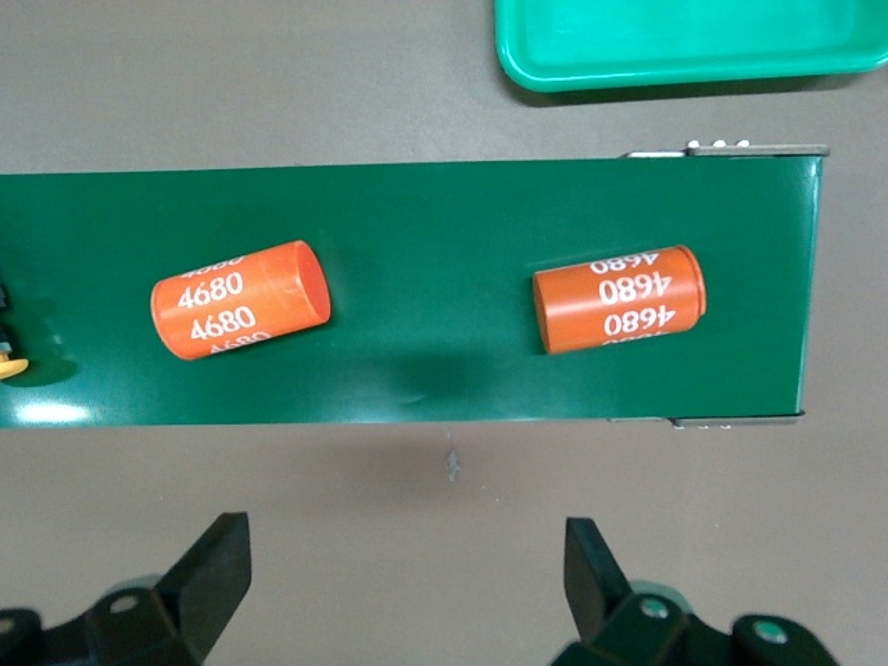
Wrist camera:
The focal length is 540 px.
**If the gripper slid straight sideways into the orange cylinder at (267,294), which side of the orange cylinder at (267,294), as the camera sees it, would not take the hit, left or right?**
left

**If you were moving the orange cylinder at (267,294) instead, would you move it left or right, as the camera sees it, to put it dead centre?**
right

